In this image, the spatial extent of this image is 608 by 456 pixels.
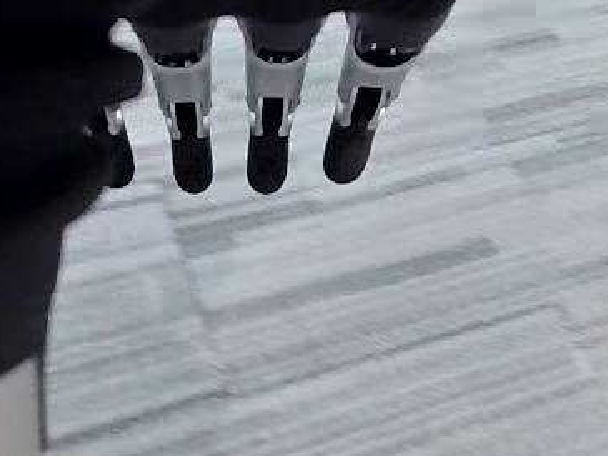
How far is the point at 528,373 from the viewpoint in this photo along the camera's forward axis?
62.4 centimetres

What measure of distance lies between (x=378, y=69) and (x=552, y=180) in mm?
705

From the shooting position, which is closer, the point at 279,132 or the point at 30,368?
the point at 30,368

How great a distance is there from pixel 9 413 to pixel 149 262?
51.8cm

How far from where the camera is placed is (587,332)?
66.2 cm

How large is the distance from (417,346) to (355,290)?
0.320 ft

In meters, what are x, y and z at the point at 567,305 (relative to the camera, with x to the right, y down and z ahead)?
(0.326, 0.099, 0.676)

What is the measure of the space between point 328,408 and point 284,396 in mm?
52

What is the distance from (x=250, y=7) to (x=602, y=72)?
0.926 meters

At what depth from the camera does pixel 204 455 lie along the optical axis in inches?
20.63

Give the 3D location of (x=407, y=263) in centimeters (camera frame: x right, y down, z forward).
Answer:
(12.7, 4.6, 66.0)

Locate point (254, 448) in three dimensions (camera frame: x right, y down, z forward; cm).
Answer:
(-5.3, 23.8, 53.5)

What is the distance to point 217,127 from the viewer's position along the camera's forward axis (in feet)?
2.293

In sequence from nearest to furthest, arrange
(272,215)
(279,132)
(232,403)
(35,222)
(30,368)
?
(35,222)
(30,368)
(279,132)
(232,403)
(272,215)

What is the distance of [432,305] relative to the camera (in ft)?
2.106

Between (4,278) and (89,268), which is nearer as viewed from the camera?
(4,278)

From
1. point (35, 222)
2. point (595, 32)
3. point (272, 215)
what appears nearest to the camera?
point (35, 222)

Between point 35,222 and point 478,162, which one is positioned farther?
point 478,162

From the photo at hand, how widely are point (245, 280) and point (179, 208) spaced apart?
124 millimetres

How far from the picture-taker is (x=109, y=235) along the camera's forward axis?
0.614m

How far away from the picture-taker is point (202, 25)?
0.328 ft

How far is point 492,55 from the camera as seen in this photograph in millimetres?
832

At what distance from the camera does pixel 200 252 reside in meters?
0.623
